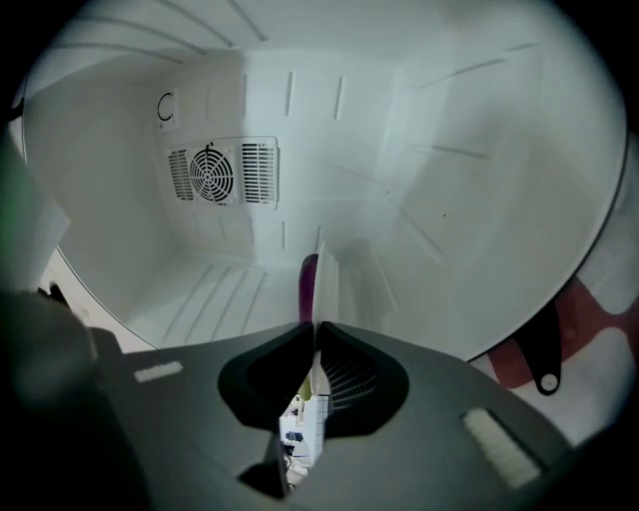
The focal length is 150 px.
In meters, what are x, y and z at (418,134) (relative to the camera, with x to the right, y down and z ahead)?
(0.092, -0.111, 0.105)

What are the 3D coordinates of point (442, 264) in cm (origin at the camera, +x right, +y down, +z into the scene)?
(8.4, 0.9, 8.7)

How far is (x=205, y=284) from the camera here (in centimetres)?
23.9

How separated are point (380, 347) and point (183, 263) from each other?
0.378 metres

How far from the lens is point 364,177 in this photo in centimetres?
19.3

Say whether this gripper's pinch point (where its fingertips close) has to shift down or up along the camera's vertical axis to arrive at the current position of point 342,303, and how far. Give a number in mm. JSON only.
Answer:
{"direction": "down", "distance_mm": 38}

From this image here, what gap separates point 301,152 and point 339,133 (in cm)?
5.6

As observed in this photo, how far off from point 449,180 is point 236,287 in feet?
1.047

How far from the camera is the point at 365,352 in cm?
6.5

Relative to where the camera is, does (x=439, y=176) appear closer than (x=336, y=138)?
Yes

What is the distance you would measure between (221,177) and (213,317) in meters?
0.222

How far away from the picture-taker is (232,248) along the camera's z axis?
27.9 cm

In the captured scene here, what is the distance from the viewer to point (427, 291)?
0.098 meters

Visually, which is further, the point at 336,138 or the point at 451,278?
the point at 336,138

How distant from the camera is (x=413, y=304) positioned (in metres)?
0.112

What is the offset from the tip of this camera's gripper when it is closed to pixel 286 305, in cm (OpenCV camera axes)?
(-5.2, 3.8, 13.7)

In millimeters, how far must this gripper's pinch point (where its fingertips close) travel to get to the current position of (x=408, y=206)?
136

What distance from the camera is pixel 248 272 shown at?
281mm

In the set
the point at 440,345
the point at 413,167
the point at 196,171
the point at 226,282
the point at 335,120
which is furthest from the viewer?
the point at 226,282

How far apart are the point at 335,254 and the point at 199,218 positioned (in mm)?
273

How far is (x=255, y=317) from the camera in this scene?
0.218 metres

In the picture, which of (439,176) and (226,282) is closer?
(439,176)

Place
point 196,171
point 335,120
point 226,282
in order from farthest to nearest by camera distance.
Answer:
point 226,282 > point 196,171 > point 335,120

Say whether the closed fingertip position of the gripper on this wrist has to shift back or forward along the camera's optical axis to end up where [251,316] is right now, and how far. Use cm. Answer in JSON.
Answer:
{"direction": "forward", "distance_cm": 11.2}

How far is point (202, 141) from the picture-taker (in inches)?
6.34

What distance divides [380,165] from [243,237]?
25.8 centimetres

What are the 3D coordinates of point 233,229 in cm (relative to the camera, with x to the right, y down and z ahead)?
(-16.2, -4.3, 25.5)
